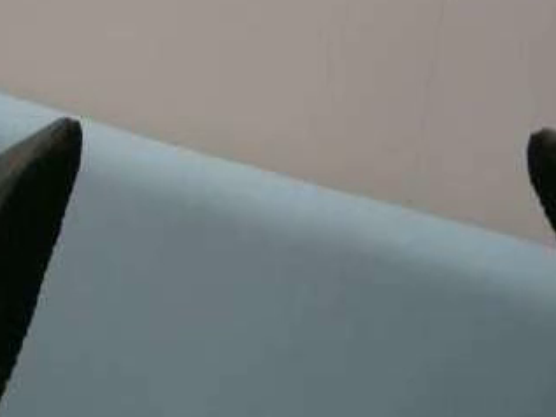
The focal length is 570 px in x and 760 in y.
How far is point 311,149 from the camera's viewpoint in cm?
48.4

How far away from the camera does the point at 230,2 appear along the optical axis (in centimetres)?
48.1

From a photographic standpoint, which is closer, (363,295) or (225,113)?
(363,295)

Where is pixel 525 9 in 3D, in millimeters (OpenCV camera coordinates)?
(195, -118, 447)

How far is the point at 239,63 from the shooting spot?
0.486 metres

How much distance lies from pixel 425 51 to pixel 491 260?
0.553ft

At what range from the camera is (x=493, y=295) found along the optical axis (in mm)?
334

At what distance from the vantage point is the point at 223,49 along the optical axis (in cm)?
48.7

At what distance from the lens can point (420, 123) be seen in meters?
0.467

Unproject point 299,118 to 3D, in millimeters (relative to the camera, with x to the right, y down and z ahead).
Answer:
(17, -58, 482)

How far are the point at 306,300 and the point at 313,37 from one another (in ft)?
0.636

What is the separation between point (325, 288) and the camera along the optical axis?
34.9cm

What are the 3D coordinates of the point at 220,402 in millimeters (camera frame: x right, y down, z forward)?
(-37, 91, 367)

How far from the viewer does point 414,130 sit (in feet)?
1.538

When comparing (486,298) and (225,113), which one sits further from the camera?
(225,113)

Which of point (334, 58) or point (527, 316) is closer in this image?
point (527, 316)

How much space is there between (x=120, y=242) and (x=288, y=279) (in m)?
0.112

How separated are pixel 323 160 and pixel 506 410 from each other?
210 mm

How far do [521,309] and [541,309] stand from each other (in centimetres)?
1.0

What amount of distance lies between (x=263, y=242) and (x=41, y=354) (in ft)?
0.614

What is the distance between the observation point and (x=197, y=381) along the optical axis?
0.369 m
